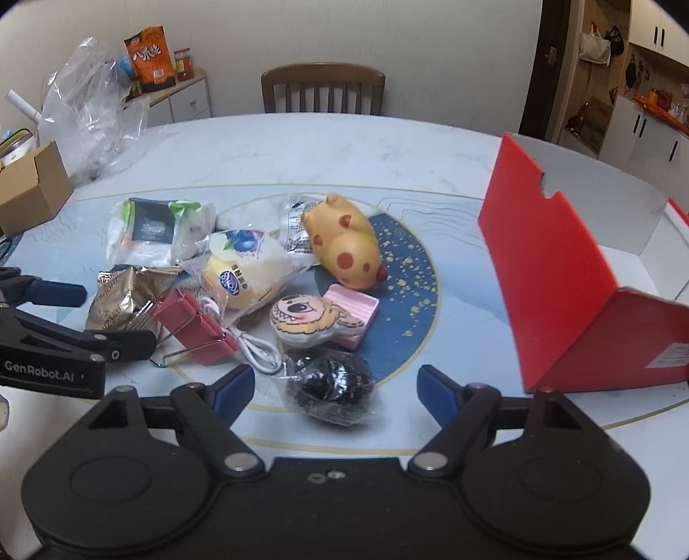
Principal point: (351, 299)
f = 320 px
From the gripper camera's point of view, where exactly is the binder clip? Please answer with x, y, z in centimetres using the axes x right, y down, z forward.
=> -9.0, 2.1, 18.6
